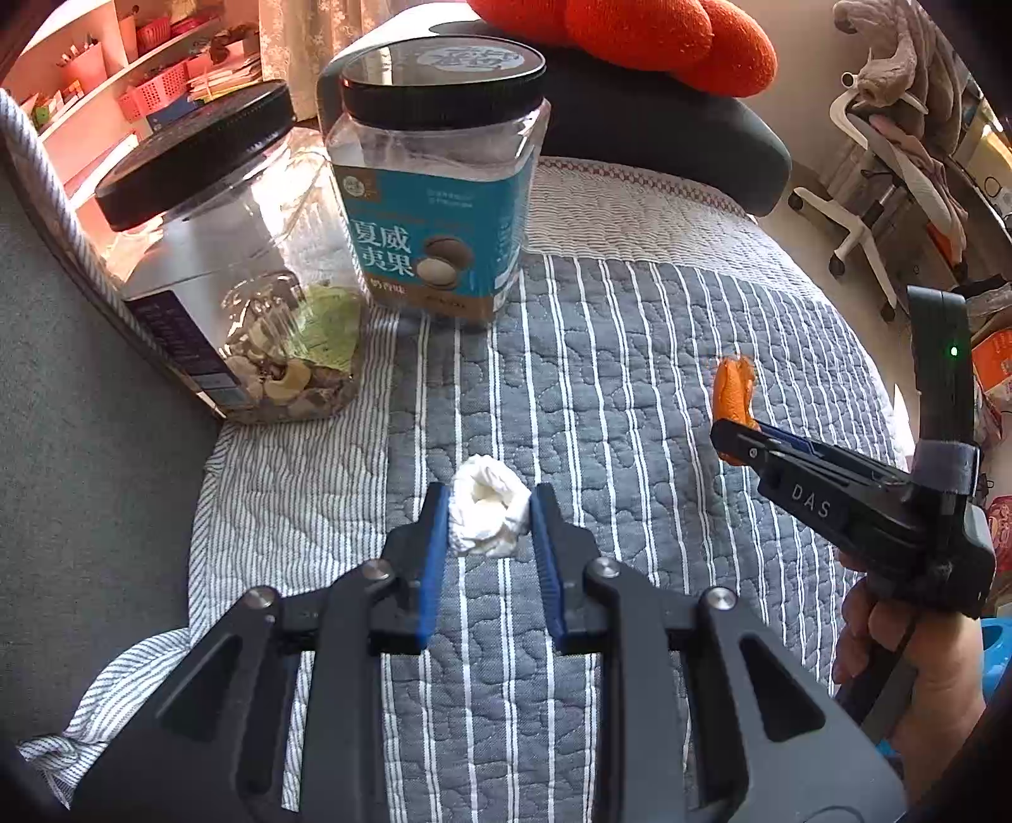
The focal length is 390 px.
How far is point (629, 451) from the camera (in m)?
0.22
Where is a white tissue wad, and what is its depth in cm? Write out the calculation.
Pixel: (490, 498)
Edge pixels: (486, 555), (492, 458)
Size in the image = sqrt((492 - 486)^2 + (555 - 458)^2) = 97 px
True size ≈ 3.3 cm
Depth = focal length * true size / size in the image = 390 * 3.3 / 97 = 13.3 cm
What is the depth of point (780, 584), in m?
0.19
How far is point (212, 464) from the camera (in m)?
0.18
